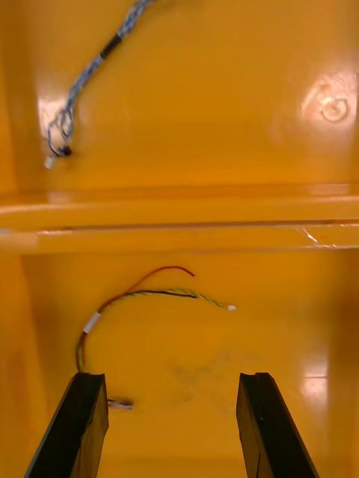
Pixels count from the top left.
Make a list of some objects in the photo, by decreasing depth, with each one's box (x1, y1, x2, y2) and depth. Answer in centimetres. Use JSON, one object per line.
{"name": "red yellow wire harness", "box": [76, 266, 236, 409], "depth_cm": 25.8}
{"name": "blue white braided cable", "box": [45, 0, 156, 169], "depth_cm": 22.8}

